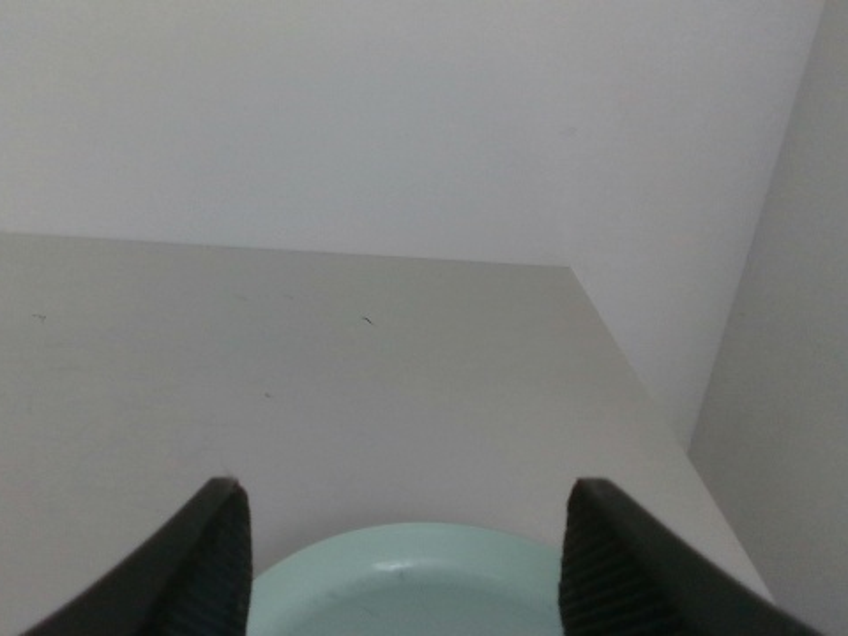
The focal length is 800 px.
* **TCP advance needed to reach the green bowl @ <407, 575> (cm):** 17
